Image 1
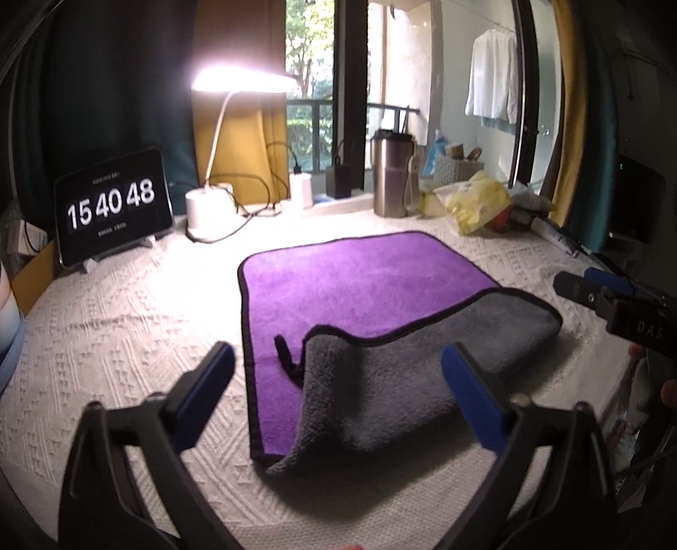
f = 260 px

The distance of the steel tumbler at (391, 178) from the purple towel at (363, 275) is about 23 centimeters.
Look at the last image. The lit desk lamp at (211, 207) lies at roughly 40 centimeters from the camera.
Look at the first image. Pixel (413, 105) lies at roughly 205 centimeters from the camera.
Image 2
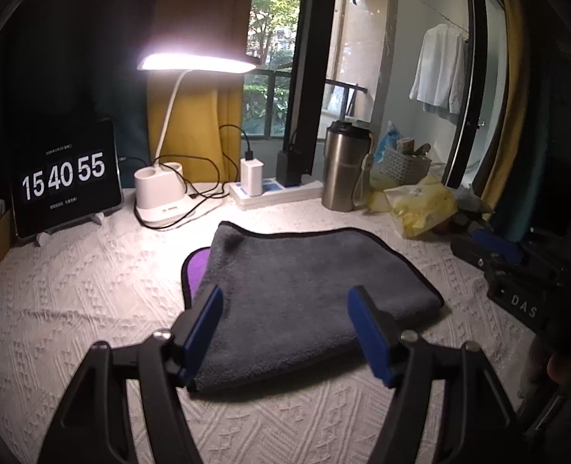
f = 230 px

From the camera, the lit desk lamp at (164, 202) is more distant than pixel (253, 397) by 21 centimeters.
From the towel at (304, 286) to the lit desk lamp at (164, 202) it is 28 centimeters.
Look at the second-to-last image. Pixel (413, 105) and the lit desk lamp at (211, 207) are 243 centimeters apart.
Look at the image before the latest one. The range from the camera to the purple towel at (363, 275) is 30 centimeters.
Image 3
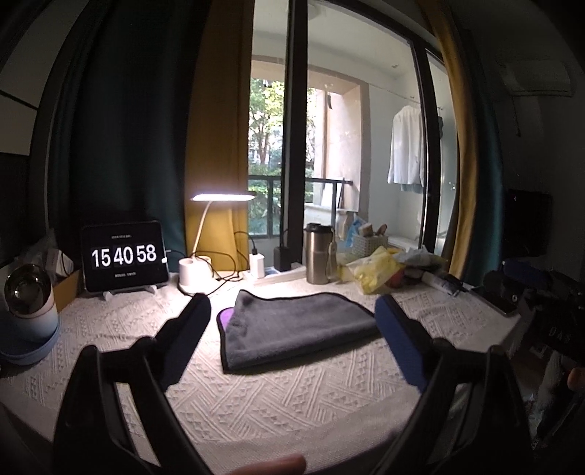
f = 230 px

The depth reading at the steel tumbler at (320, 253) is 60 centimeters.
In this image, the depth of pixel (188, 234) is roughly 59 centimeters.
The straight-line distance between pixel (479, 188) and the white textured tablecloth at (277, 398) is 128 centimeters.
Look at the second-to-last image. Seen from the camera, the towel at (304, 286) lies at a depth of 26 centimeters.
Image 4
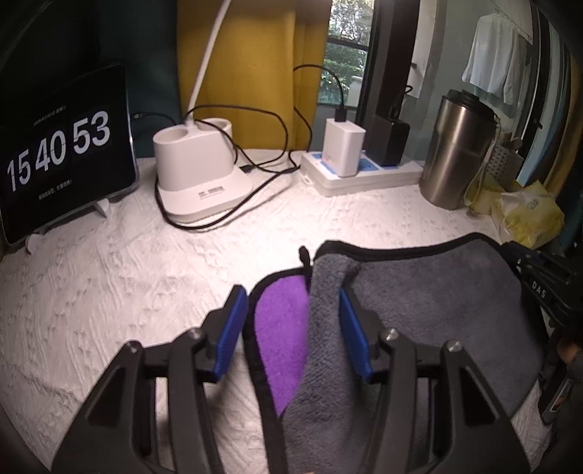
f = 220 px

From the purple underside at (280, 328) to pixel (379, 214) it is 17 centimeters.
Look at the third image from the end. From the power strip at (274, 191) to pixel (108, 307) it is 33 centimeters.
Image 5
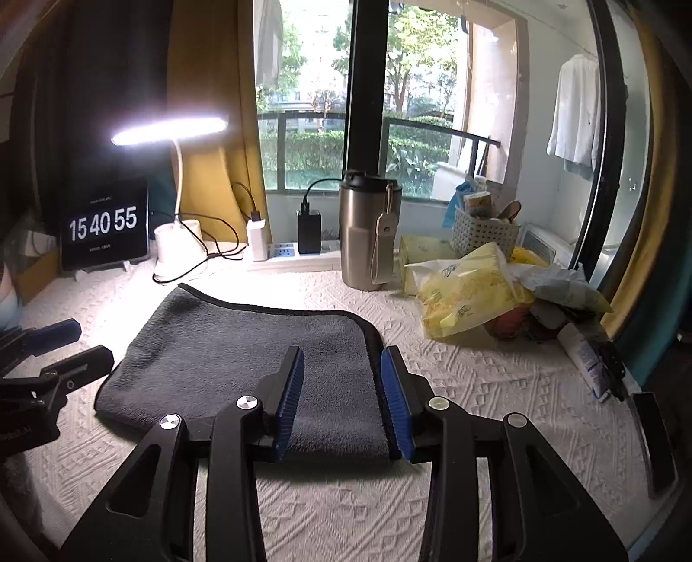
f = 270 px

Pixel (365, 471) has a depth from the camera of 17 centimeters.
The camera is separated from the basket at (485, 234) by 38 centimeters.
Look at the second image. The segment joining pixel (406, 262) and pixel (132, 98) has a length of 53 centimeters.
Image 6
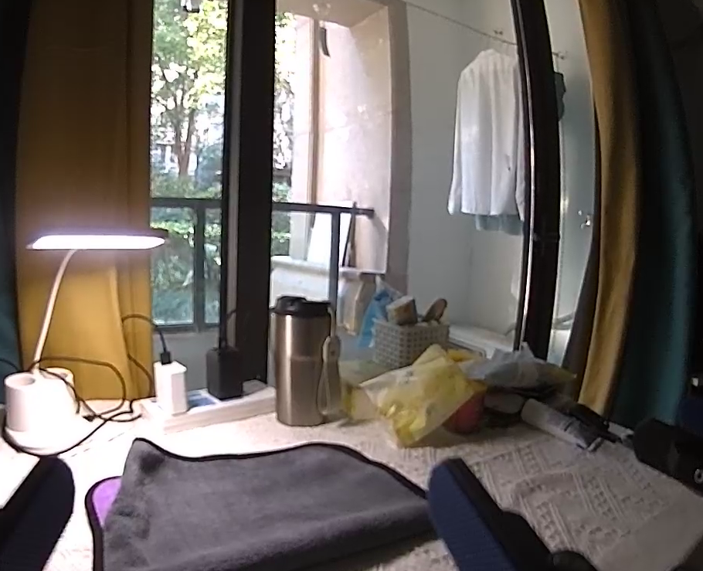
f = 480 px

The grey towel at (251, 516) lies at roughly 37 centimeters from the camera.
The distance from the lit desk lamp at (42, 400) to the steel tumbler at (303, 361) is 33 centimeters.
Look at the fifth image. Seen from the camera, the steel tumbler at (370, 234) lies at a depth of 35 centimeters.
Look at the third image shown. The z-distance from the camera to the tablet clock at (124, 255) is 47 centimeters.
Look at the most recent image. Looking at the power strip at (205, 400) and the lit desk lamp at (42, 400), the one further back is the power strip.
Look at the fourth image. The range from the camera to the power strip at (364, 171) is 26 centimeters.
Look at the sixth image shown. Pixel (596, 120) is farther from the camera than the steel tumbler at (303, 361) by 54 centimeters.
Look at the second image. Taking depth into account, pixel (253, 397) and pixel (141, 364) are 14 centimeters apart.
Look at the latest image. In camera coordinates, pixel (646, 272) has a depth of 108 centimeters.
